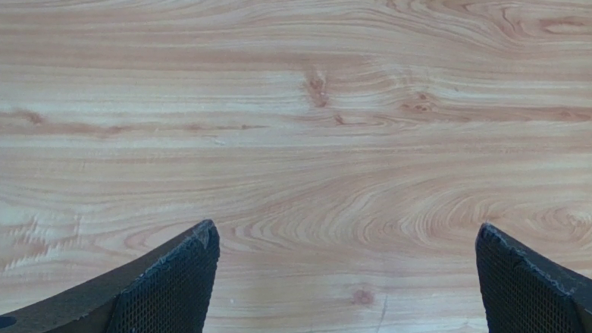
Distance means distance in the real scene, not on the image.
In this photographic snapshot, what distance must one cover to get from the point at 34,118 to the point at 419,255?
0.991 feet

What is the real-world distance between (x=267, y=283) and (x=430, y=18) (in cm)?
27.7

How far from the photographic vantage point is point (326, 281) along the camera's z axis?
14.26 inches

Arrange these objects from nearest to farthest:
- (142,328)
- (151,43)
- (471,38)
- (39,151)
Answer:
(142,328)
(39,151)
(151,43)
(471,38)

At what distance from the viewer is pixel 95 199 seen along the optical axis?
1.187 feet

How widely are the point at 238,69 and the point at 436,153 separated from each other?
177mm

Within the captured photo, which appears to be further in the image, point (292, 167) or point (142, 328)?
point (292, 167)

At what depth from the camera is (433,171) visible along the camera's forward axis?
1.307 feet

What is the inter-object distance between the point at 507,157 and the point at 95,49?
1.136 feet

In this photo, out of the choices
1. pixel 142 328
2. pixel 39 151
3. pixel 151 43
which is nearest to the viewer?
pixel 142 328

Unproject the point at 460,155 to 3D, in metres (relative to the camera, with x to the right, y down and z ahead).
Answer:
(0.140, -0.010, 0.406)

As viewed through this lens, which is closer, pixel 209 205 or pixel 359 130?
pixel 209 205

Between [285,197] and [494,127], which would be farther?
[494,127]

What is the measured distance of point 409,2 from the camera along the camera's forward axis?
44.5 cm

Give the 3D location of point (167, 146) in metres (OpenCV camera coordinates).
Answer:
(-0.095, -0.015, 0.379)

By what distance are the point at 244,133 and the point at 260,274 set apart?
0.109 meters

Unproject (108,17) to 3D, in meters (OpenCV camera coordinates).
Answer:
(-0.146, -0.118, 0.405)

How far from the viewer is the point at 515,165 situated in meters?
0.409

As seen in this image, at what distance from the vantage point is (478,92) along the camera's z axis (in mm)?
426

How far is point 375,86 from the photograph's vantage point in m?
0.415

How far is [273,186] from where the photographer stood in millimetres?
379

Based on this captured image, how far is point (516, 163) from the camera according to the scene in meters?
0.409

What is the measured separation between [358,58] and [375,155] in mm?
88
